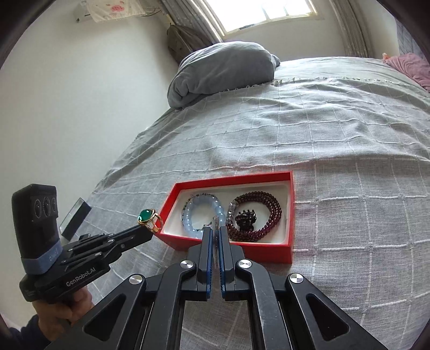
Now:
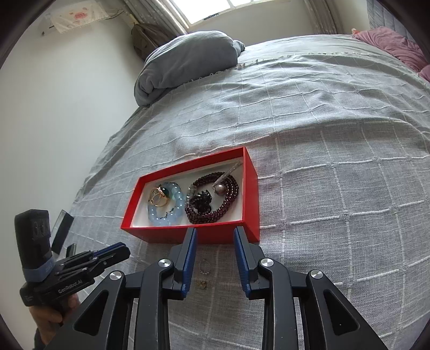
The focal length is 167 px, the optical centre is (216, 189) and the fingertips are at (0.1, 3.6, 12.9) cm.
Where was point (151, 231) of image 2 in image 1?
[184, 241]
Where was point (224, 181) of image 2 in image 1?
[267, 203]
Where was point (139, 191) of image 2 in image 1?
[173, 198]
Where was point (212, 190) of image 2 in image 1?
[255, 209]
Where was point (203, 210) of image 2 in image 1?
[245, 229]
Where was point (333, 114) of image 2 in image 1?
[368, 147]
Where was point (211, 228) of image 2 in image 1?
[253, 247]
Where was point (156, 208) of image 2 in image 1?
[192, 218]
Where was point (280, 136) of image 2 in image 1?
[319, 163]
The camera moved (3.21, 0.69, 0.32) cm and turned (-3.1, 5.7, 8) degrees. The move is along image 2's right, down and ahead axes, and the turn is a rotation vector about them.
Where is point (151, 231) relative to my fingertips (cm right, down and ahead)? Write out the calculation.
Match in image 1: (184, 241)
Lens distortion: too large to triangulate
Depth by eye ~ 18.3 cm
Right of the camera ~ -7.8 cm
Down from the camera ~ 5.0 cm
From the fingertips = (right, down, depth) - fingertips = (-7.8, 5.0, 18.3) - (0.1, 3.6, 12.9) = (-7.9, 1.4, 5.4) cm
Is that point where the fingertips would close? no
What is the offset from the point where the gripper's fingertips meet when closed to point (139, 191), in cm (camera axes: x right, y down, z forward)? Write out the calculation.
Match in image 1: (173, 198)
Lens distortion: too large to triangulate
Depth by eye ~ 24.3 cm
Right of the camera ~ -12.2 cm
Down from the camera ~ 0.3 cm
From the fingertips = (right, down, depth) - fingertips = (-12.2, 0.3, 24.3) - (0.1, 3.6, 12.9) = (-12.3, -3.3, 11.4) cm
Is that point where the fingertips would close? no
